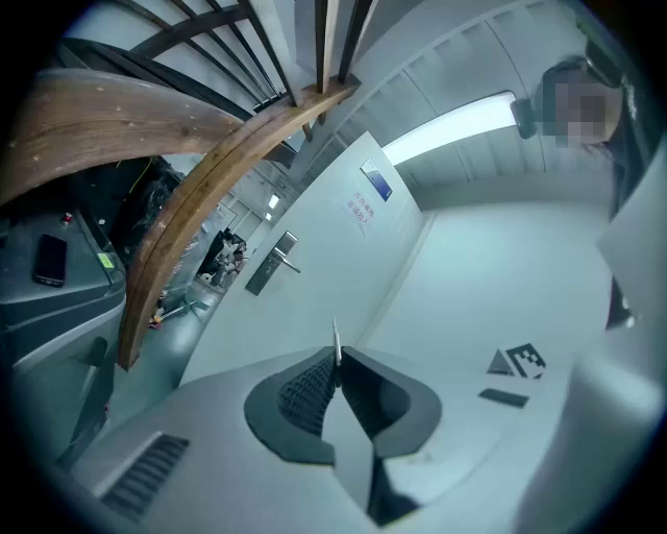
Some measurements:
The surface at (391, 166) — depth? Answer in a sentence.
The camera sees the surface at (391, 166) at a depth of 100.4 cm.
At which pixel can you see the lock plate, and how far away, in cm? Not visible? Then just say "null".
(273, 263), 73.6 cm
